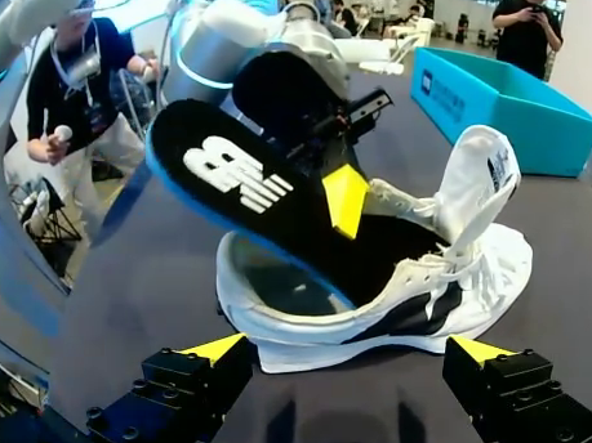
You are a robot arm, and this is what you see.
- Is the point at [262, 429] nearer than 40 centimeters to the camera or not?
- Yes
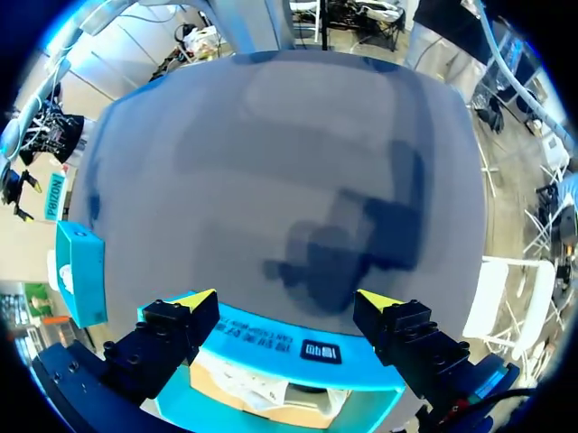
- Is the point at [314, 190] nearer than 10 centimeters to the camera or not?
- No
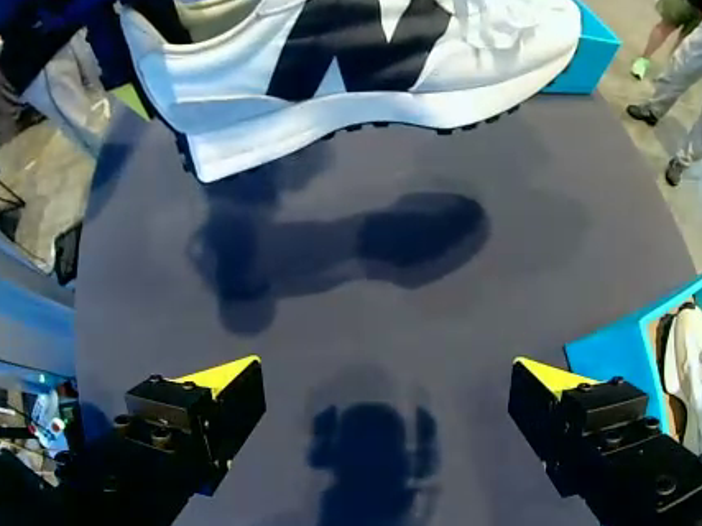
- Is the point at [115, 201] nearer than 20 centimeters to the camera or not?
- No
